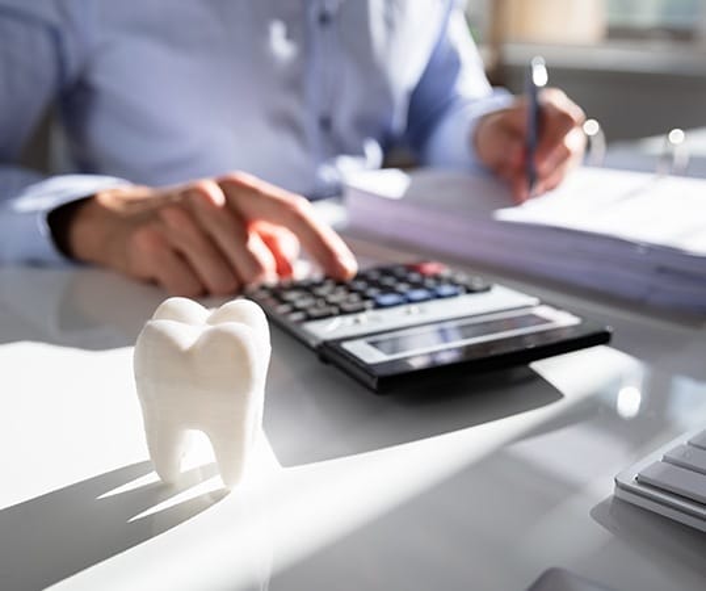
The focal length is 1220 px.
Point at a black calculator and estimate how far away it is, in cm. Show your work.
Position in the image: (423, 325)
Opposite edges: (247, 296), (609, 335)
Apparent size = sqrt((609 - 247)^2 + (335 - 296)^2) = 364 px
True size: about 18.9 cm
Depth = focal length * true size / apparent size = 1220 * 18.9 / 364 = 63.3 cm
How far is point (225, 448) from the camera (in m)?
0.499
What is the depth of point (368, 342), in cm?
59.9
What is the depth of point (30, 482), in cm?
51.0
